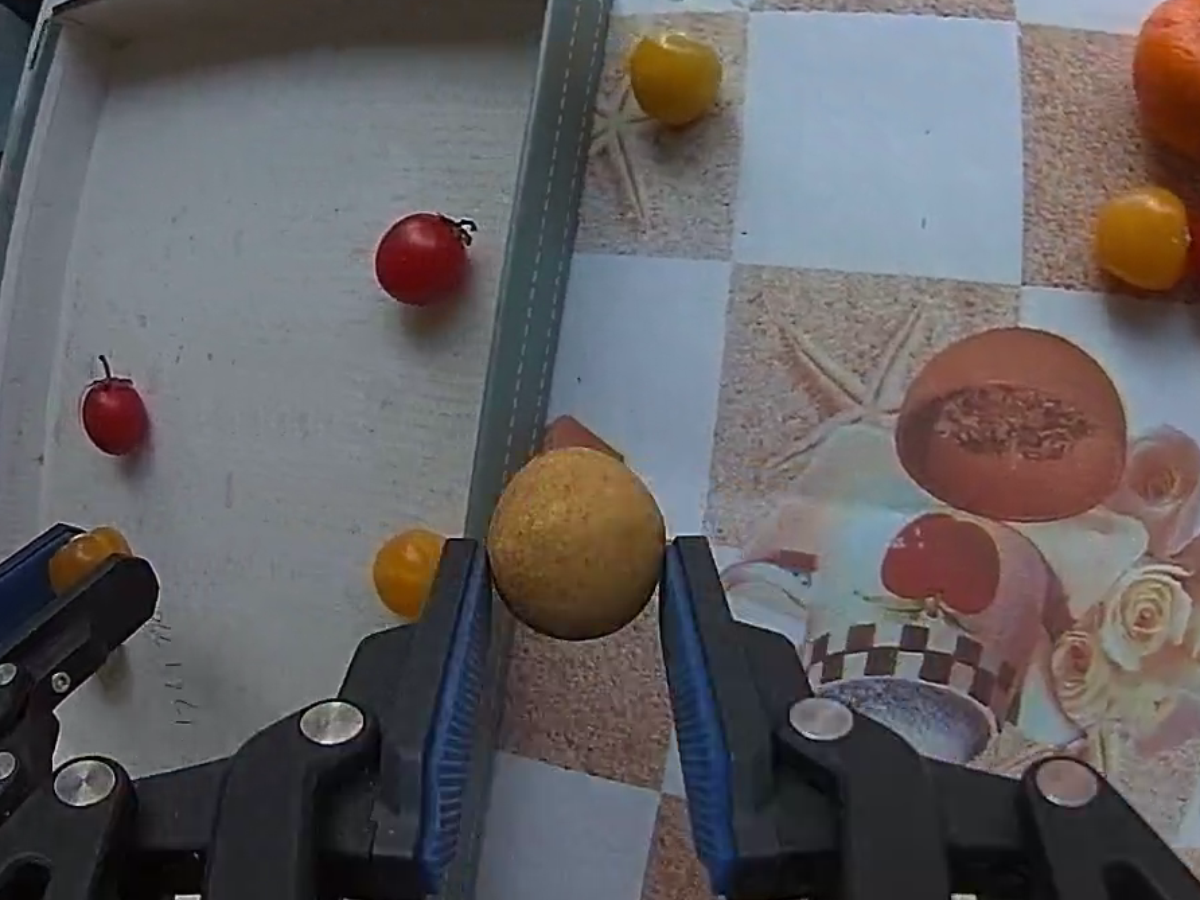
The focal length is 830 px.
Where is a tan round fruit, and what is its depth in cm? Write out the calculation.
Pixel: (579, 529)
Edges: (534, 628), (618, 460)
Apparent size = sqrt((618 - 534)^2 + (628 - 460)^2) = 188 px
Physical size: about 2.7 cm
Depth = focal length * physical size / apparent size = 830 * 2.7 / 188 = 11.9 cm
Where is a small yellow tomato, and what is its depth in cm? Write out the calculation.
Pixel: (676, 73)
Edges: (630, 79), (720, 79)
Apparent size = 720 - 630 = 90 px
Physical size: about 2.0 cm
Depth = focal length * physical size / apparent size = 830 * 2.0 / 90 = 18.4 cm
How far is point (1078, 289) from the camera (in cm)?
15.4
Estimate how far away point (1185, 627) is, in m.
0.14
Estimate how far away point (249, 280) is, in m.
0.23
